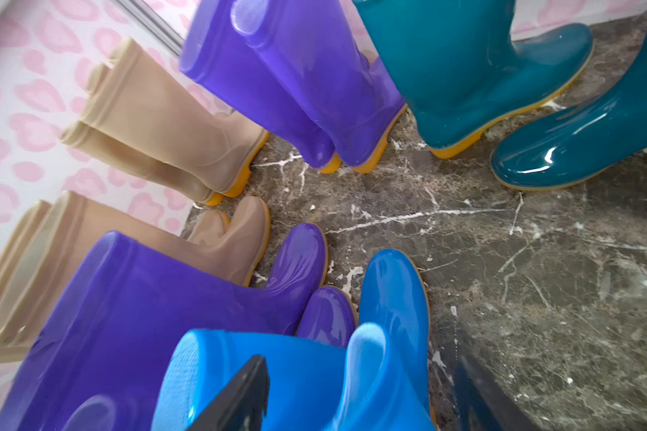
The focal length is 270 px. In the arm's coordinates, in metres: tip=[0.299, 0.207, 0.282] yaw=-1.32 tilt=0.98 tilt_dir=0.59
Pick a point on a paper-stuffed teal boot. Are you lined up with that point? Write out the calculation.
Paper-stuffed teal boot: pixel (468, 77)
Spot straight below the gripper: (463, 358)
Offset right in the picture ≈ 0.058 m
Offset up in the picture ≈ 0.268 m
Picture right, in the arm's axes = (cos(yaw), sin(yaw)) = (cos(-1.32), sin(-1.32)) = (0.248, -0.969)
Picture up, in the arm's axes = (-sin(yaw), cos(yaw)) = (0.969, 0.248)
Move = offset right × picture right + offset up × picture up = 0.058 × (0.248, -0.969) + 0.268 × (0.969, 0.248) = (0.274, 0.010) m
Target = tip + move = (0.299, 0.207) + (0.274, 0.010) = (0.573, 0.217) m
Distance to move = √(0.274² + 0.010²) = 0.274 m
Lined up (within 0.02 m)? 0.274 ≥ 0.02, so no
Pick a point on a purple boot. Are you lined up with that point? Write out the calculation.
Purple boot: pixel (286, 13)
Spot straight below the gripper: (463, 358)
Offset right in the picture ≈ -0.091 m
Offset up in the picture ≈ 0.281 m
Picture right, in the arm's axes = (cos(yaw), sin(yaw)) = (cos(-1.32), sin(-1.32)) = (0.248, -0.969)
Picture up, in the arm's axes = (-sin(yaw), cos(yaw)) = (0.969, 0.248)
Move = offset right × picture right + offset up × picture up = -0.091 × (0.248, -0.969) + 0.281 × (0.969, 0.248) = (0.250, 0.158) m
Target = tip + move = (0.299, 0.207) + (0.250, 0.158) = (0.549, 0.365) m
Distance to move = √(0.250² + 0.158²) = 0.296 m
Lined up (within 0.02 m)? 0.296 ≥ 0.02, so no
